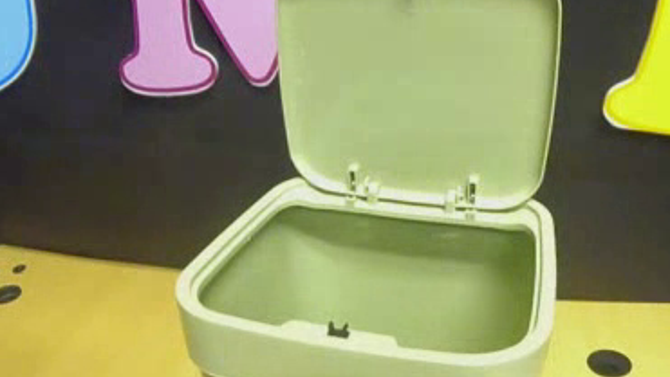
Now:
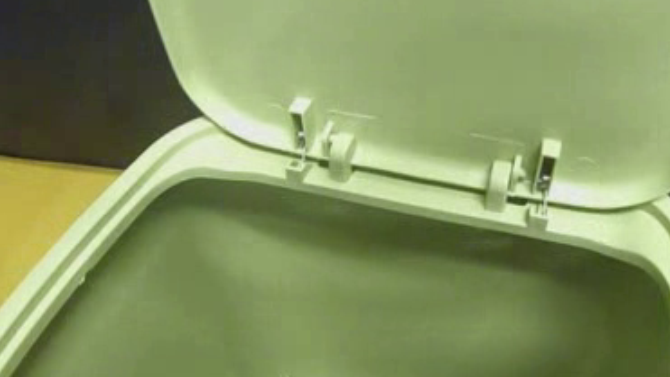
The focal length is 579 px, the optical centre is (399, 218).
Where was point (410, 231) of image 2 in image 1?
[408, 234]
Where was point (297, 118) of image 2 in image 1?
[352, 174]
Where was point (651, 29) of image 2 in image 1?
[507, 117]
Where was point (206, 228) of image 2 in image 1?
[294, 239]
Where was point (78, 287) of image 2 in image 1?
[243, 242]
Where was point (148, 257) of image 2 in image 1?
[268, 244]
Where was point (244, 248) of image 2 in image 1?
[312, 256]
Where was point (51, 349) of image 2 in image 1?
[229, 267]
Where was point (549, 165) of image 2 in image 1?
[473, 187]
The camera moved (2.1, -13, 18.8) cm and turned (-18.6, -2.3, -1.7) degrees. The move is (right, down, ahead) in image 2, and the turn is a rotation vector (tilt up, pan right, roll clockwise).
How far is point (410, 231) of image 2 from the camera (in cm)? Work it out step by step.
Match in image 1: (408, 234)
Lens distortion: small
Corrected for the turn = (408, 234) rotated by (18.6, 2.3, 1.7) degrees = (435, 41)
Parallax in y = 41 − 231 = -190 px
Pixels from centre = 41 − 218 = -177 px
Depth = (focal length × move down − pixels from centre × move ahead) / parallax = (579 × (-13) − (-177) × 18.8) / (-190) = (-7527 − (-3327.6)) / (-190) = -4199.4 / (-190) = 22.1 cm
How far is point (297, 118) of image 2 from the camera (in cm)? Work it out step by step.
Match in image 1: (352, 174)
Lens distortion: too large to triangulate
Depth ≈ 20.4 cm
